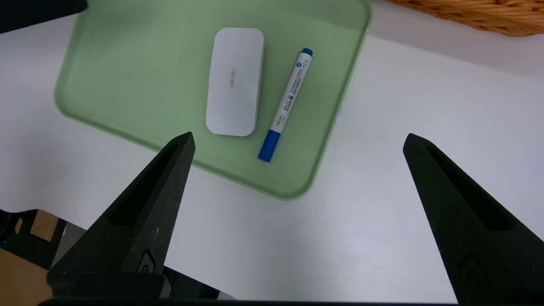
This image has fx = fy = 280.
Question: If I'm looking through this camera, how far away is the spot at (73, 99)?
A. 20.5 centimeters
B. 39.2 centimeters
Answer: B

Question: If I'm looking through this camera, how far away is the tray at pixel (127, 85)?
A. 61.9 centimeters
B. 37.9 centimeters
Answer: B

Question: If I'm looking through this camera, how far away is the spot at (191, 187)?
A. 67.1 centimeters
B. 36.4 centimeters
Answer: B

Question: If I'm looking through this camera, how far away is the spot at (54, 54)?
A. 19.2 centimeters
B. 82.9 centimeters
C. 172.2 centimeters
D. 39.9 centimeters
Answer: D

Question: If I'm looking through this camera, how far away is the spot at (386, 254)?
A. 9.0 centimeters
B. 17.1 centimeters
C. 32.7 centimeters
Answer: C

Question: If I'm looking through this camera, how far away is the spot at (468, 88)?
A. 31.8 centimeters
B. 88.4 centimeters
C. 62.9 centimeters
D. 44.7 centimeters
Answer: A

